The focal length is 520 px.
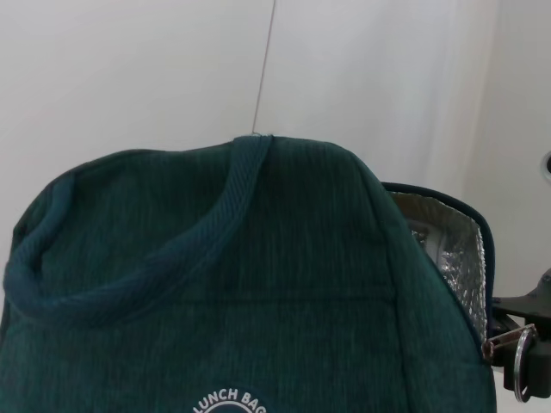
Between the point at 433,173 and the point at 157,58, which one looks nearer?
the point at 157,58

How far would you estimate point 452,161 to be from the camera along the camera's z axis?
147.0 cm

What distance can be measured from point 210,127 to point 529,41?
4.498ft

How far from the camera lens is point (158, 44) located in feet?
1.787

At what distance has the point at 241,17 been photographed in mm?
642

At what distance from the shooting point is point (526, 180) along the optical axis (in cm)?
156.3

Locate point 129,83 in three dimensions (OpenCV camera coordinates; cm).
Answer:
(-13.8, -12.4, 52.1)

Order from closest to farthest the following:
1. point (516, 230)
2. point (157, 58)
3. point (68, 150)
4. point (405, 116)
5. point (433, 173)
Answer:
point (68, 150)
point (157, 58)
point (405, 116)
point (433, 173)
point (516, 230)

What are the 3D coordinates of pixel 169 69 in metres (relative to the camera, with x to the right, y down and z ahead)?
(-0.107, -0.149, 0.560)

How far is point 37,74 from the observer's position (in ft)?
1.462

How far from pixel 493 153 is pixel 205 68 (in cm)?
126.7

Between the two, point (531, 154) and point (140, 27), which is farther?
point (531, 154)

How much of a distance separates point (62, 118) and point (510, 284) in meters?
1.431

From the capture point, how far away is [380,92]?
3.295 ft

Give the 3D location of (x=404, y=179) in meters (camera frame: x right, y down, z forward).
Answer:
(0.301, -0.066, 1.178)

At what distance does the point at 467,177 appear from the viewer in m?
1.642

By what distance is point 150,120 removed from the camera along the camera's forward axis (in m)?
0.547

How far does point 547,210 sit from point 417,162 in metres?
0.556

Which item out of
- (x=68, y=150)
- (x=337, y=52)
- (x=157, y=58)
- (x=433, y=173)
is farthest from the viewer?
(x=433, y=173)

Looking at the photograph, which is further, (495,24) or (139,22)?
(495,24)

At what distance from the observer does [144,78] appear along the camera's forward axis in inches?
21.06

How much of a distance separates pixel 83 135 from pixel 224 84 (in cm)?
20.3

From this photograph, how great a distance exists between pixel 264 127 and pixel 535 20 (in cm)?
129.9
